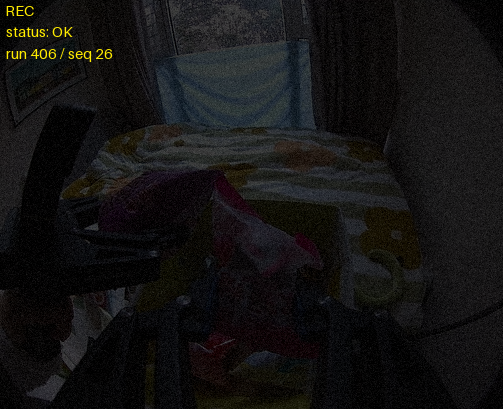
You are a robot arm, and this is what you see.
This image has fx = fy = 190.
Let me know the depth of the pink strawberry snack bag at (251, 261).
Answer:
9.7 cm.
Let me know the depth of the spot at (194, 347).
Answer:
19.5 cm.
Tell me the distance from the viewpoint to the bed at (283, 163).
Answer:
85.2 cm.
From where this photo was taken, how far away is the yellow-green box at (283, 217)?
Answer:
29.7 cm.
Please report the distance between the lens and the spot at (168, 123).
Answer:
151.6 cm.
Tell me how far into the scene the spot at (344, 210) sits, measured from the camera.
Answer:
65.1 cm.
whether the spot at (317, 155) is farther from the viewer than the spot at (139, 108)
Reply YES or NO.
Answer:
NO.
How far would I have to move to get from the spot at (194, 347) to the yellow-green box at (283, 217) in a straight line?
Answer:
22.9 cm.
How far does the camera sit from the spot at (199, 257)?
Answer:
34.8 cm.
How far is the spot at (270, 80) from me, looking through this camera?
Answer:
113.2 cm.
